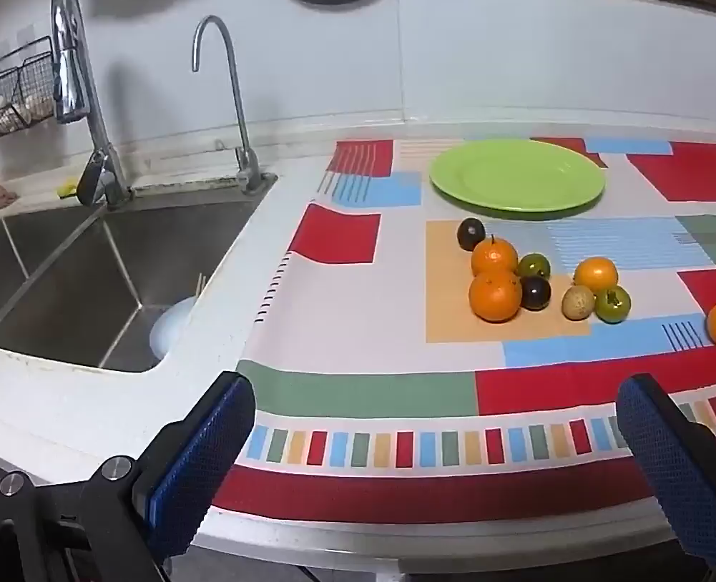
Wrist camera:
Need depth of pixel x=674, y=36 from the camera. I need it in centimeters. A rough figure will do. Its depth is about 45cm.
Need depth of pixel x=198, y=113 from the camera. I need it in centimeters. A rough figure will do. Its depth is about 66cm.
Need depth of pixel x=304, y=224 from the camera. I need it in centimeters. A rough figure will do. Its depth is about 45cm.
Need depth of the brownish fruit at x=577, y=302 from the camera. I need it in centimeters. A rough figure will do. Its depth is about 30cm.
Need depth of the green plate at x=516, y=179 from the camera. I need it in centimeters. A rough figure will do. Its depth is about 51cm.
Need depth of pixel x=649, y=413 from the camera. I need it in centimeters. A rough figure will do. Its depth is about 8cm.
